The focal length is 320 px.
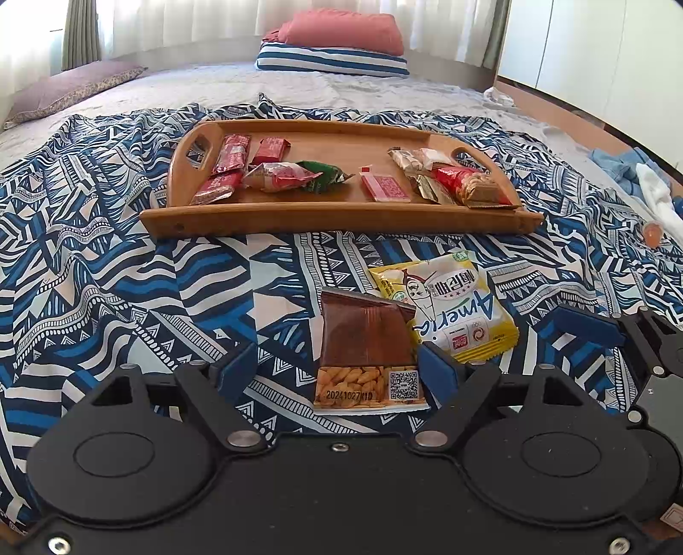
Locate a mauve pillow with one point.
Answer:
[72, 85]

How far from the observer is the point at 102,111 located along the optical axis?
0.594m

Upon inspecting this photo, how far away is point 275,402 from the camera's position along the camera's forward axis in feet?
0.460

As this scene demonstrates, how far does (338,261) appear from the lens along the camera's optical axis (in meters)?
0.228

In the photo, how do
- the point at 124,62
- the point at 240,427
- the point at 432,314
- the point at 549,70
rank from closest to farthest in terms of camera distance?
the point at 240,427 < the point at 432,314 < the point at 549,70 < the point at 124,62

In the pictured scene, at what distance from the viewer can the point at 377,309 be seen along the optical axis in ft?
0.560

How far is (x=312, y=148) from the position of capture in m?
0.377

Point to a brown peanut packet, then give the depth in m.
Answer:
(367, 342), 0.158 m

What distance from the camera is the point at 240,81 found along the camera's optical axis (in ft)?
2.669

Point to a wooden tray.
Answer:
(341, 217)

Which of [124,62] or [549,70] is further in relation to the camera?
[124,62]

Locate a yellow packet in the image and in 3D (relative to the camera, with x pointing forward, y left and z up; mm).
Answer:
[448,308], at (181, -65, -23)

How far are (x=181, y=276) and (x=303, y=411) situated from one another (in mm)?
121

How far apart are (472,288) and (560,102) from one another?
4.438 ft

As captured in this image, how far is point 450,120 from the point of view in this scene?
639 mm

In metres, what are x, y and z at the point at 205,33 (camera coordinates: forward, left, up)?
(1.175, 0.677, 1.193)

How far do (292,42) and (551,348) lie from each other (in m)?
1.371

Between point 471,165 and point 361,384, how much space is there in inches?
13.97

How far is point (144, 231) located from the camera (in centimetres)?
22.6

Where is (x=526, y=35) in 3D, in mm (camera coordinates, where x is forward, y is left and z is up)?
(1010, -893, 1118)

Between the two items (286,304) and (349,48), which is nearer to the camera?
(286,304)
